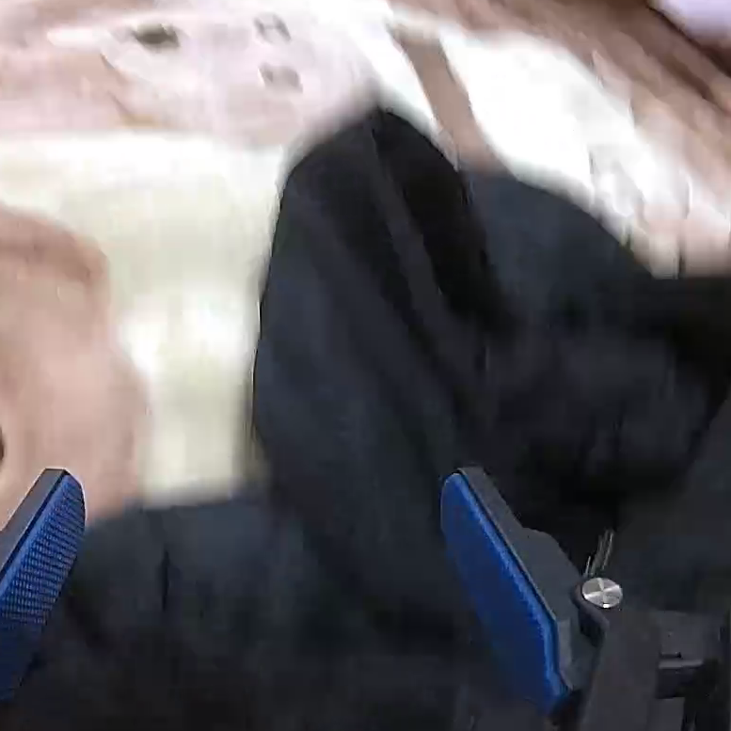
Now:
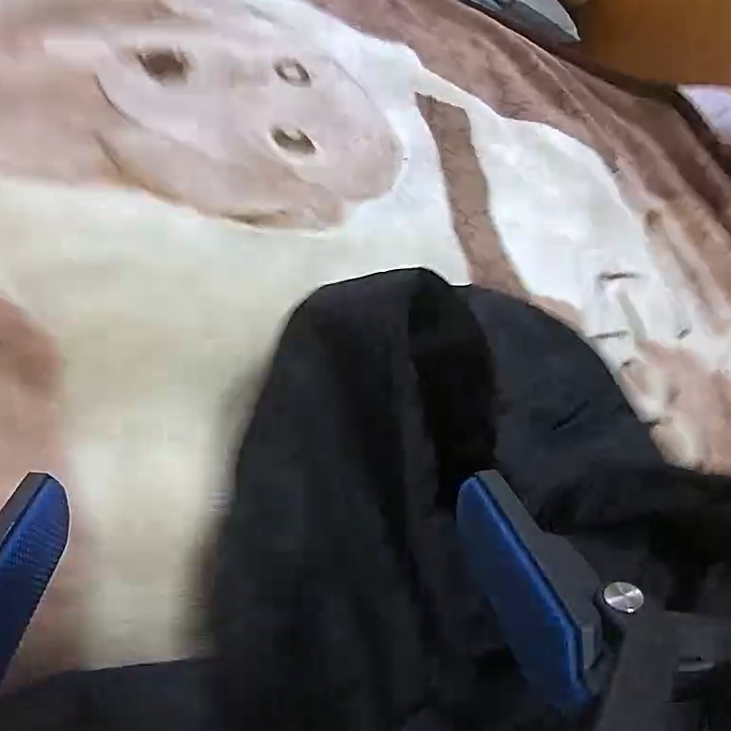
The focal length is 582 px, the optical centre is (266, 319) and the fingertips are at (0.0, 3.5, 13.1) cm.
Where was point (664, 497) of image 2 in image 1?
[673, 305]
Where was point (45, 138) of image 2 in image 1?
[65, 105]
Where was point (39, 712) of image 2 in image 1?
[106, 553]
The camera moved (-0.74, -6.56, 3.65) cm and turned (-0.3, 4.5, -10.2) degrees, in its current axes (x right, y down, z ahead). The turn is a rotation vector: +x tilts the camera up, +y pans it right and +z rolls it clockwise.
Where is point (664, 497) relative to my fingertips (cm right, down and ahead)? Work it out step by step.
In image 1: (673, 305)
Lens distortion: too large to triangulate
Depth ≈ 20.6 cm
Right of the camera ≈ 17.8 cm
Down from the camera ≈ 8.0 cm
From the fingertips = (right, down, depth) - fingertips = (17.8, 8.0, 20.6) - (0.0, 3.5, 13.1) = (17.8, 4.5, 7.5) cm
If I closed now, would that point be between the fingertips? no
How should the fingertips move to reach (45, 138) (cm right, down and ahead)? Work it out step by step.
In image 1: (65, 105)
Lens distortion: too large to triangulate
Depth ≈ 30.5 cm
Right of the camera ≈ -12.7 cm
Down from the camera ≈ -10.3 cm
From the fingertips = (right, down, depth) - fingertips = (-12.7, -10.3, 30.5) - (0.0, 3.5, 13.1) = (-12.7, -13.8, 17.4) cm
If I closed now, would that point be between the fingertips? no
